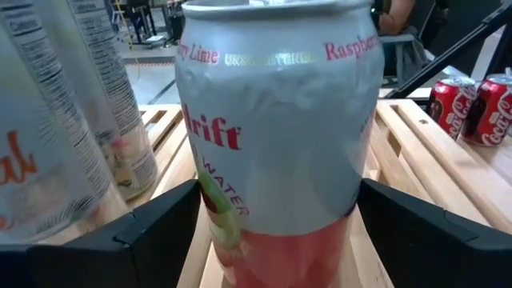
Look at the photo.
Q1. how much to move the arm left or right and up or down so it lines up with the can @ (272, 160)
Options: 1 cm left and 3 cm down | 1 cm left and 3 cm up
A1. 1 cm left and 3 cm up

Q2. How much distance separates the camera from the can @ (272, 160)?
Options: 7 cm | 13 cm
A2. 7 cm

